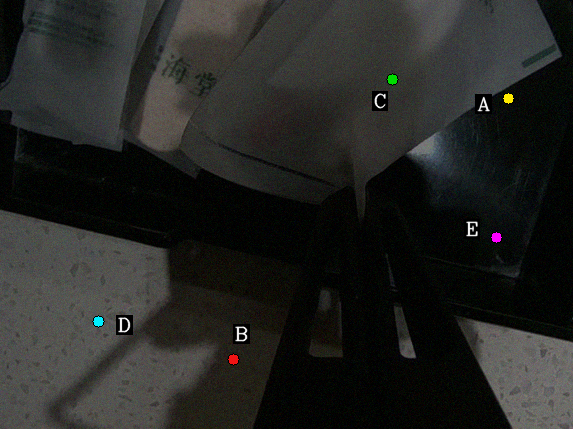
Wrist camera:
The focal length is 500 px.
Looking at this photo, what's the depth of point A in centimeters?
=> In camera coordinates, point A has a depth of 17.2 centimeters.
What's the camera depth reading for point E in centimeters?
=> The picture puts point E at a depth of 18.0 centimeters.
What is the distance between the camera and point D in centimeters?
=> The depth at point D is 21.0 centimeters.
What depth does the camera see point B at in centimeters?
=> Looking through the camera, point B is about 20.6 centimeters away.
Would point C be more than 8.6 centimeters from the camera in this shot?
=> yes
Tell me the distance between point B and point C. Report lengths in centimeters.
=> Point B and point C are 13.1 centimeters apart.
